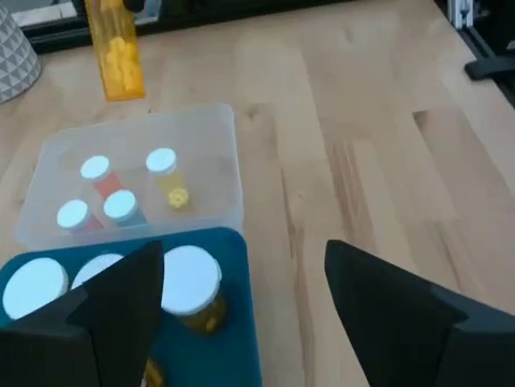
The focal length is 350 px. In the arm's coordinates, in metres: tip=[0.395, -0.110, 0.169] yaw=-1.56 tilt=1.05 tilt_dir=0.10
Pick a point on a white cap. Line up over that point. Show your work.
White cap: pixel (37, 284)
Spot straight below the gripper: (263, 353)
Error right in the image ≈ -0.151 m
Error up in the image ≈ 0.051 m
Image right, in the arm's axes = (cos(yaw), sin(yaw)) = (cos(-1.56), sin(-1.56)) = (0.011, -1.000)
Image up, in the arm's axes = (-sin(yaw), cos(yaw)) = (1.000, 0.011)
Move = error right · image right + error up · image up = -0.151 · (0.011, -1.000) + 0.051 · (1.000, 0.011) = (0.049, 0.152) m
New position = tip + move = (0.395, -0.110) + (0.049, 0.152) = (0.444, 0.042) m
Distance to move = √(0.049² + 0.152²) = 0.160 m
Lined up before moving (within 0.02 m)? 0.160 ≥ 0.02, so no
